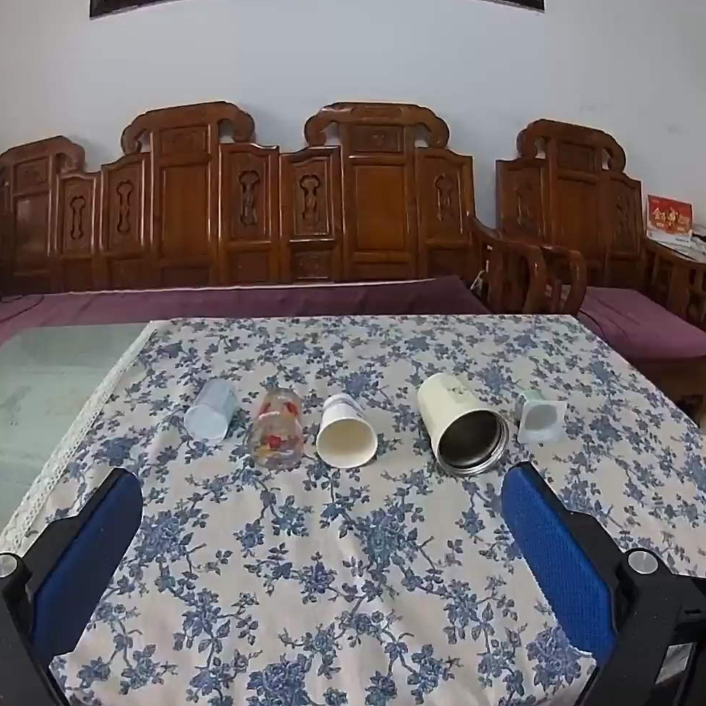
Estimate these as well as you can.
Q1. Which one, the small pale green cup located at (540, 417) or the white paper cup located at (346, 432), is not the leftmost of the two?
A1. the small pale green cup

Q2. In the camera image, which way does the gripper travel when it goes straight from the small pale green cup located at (540, 417) over to the white paper cup located at (346, 432): right or left?
A2. left

Q3. If you covered the left half of this photo with your hand, would most of the pale blue cup located at (211, 410) still be visible?
A3. no

